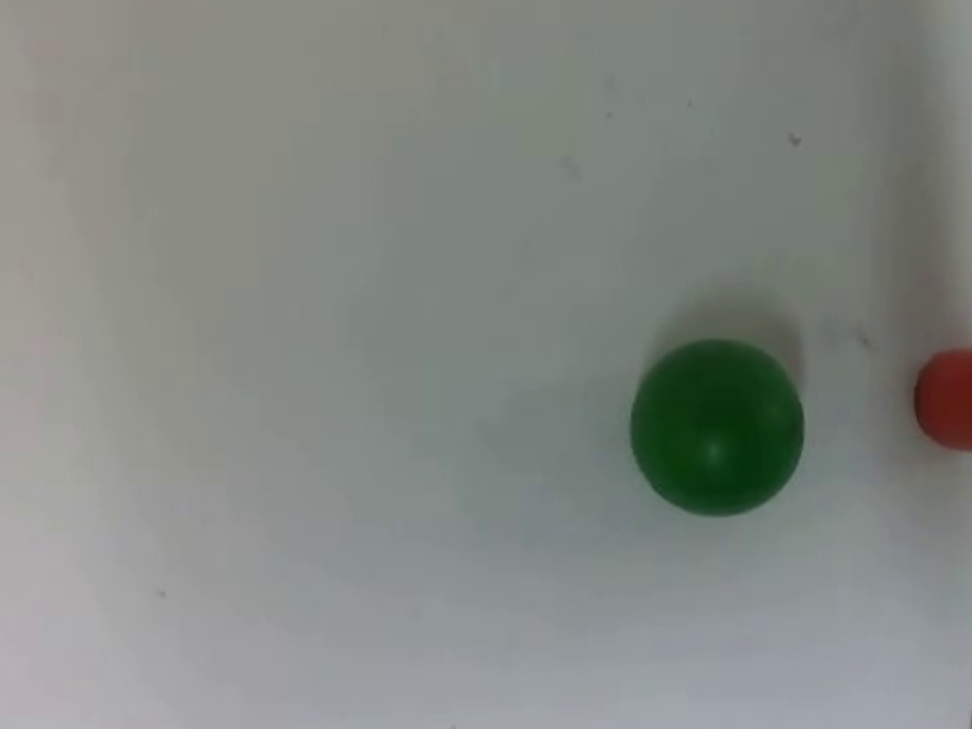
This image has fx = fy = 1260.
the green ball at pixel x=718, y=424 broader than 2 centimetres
Yes

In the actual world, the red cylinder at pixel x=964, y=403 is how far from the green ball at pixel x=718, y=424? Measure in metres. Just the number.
0.077

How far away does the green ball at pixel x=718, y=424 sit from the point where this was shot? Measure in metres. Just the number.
0.298

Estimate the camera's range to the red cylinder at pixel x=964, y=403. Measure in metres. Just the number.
0.334

